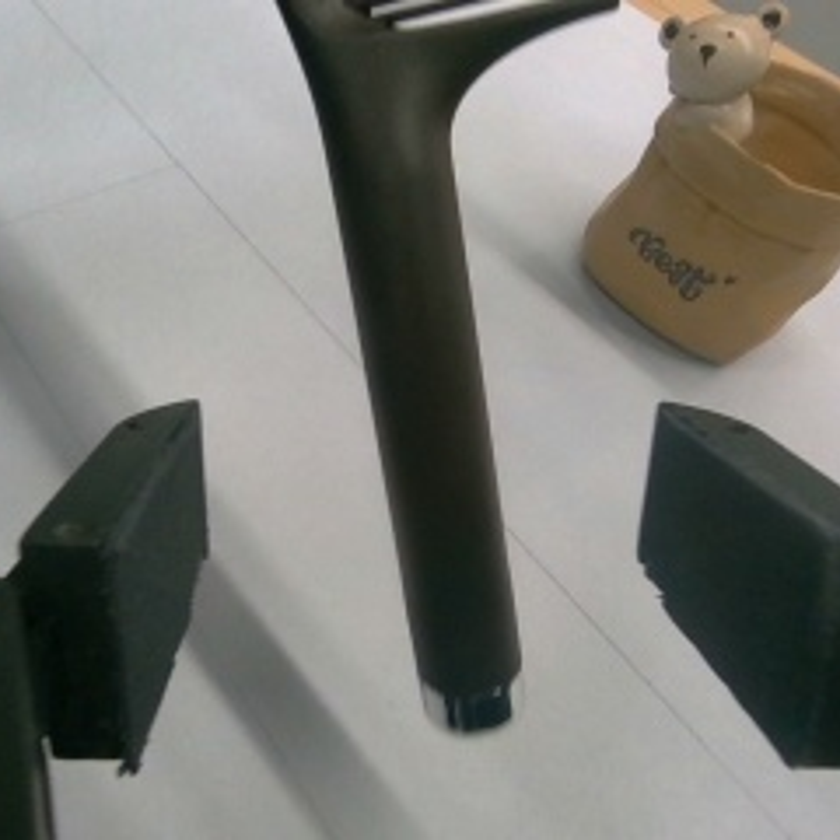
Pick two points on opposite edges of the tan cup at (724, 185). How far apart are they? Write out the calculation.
True size ~ 7.4 cm
Opposite edges: (656, 124), (828, 278)
Apparent size = sqrt((828 - 656)**2 + (278 - 124)**2) = 231 px
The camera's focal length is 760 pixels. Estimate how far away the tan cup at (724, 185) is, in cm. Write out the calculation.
Depth = focal length * true size / apparent size = 760 * 7.4 / 231 = 24.3 cm
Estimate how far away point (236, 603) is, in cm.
20.9
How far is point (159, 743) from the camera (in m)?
0.19
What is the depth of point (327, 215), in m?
0.31
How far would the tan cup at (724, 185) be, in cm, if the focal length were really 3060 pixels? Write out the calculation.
Depth = focal length * true size / apparent size = 3060 * 7.4 / 231 = 98.0 cm
